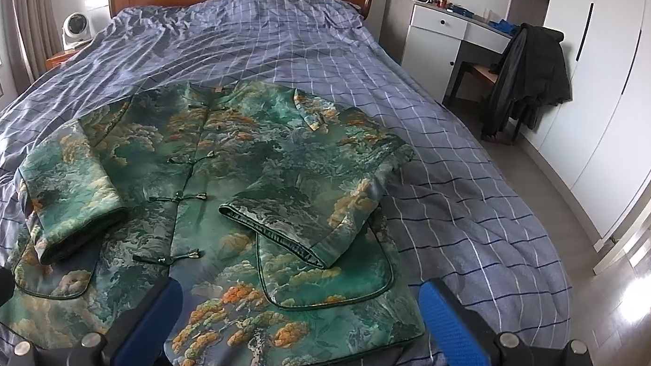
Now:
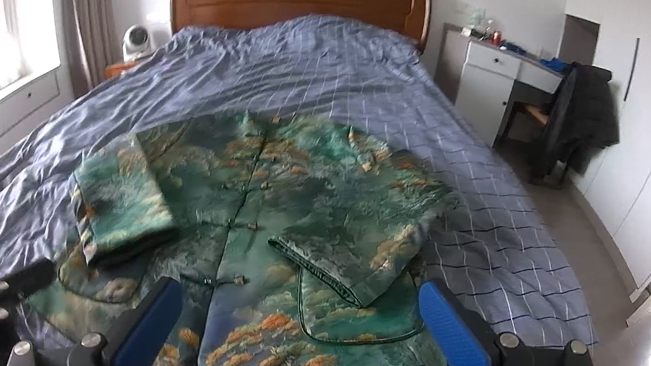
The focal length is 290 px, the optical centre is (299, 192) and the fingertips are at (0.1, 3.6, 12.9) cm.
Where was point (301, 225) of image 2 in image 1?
[252, 189]
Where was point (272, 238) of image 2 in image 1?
[223, 206]
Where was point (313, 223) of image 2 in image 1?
[264, 186]
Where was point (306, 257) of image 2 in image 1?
[260, 221]
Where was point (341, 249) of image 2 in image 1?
[296, 209]
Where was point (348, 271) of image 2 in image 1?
[306, 231]
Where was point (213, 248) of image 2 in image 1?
[163, 224]
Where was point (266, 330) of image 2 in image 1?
[229, 303]
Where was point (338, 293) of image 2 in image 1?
[299, 255]
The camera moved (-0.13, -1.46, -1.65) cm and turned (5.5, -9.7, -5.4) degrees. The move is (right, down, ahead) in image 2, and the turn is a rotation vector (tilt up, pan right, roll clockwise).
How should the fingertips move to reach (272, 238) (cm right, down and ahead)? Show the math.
In image 1: (223, 206)
Lens distortion: small
With the camera's turn undone = (223, 206) rotated by (-5.5, 9.7, 5.4) degrees = (271, 229)
Parallax in y = 229 - 238 = -9 px, too small to triangulate
Depth ~ 34.7 cm
Right of the camera = (x - centre x) * depth / focal length = (272 - 299) * 34.7 / 290 = -3.2 cm
Down from the camera = (y - centre y) * depth / focal length = (238 - 192) * 34.7 / 290 = 5.5 cm
Offset = (right, down, depth) - fingertips = (-3.2, 5.5, 34.7) - (0.1, 3.6, 12.9) = (-3.3, 1.9, 21.8) cm
Between the fingers? no
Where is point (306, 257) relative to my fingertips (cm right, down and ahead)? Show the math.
In image 1: (260, 221)
Lens distortion: small
With the camera's turn undone = (260, 221) rotated by (-5.5, 9.7, 5.4) degrees = (305, 248)
Parallax in y = 248 - 257 = -9 px, too small to triangulate
Depth ~ 31.8 cm
Right of the camera = (x - centre x) * depth / focal length = (306 - 299) * 31.8 / 290 = 0.8 cm
Down from the camera = (y - centre y) * depth / focal length = (257 - 192) * 31.8 / 290 = 7.1 cm
Offset = (right, down, depth) - fingertips = (0.8, 7.1, 31.8) - (0.1, 3.6, 12.9) = (0.7, 3.5, 18.9) cm
Between the fingers? no
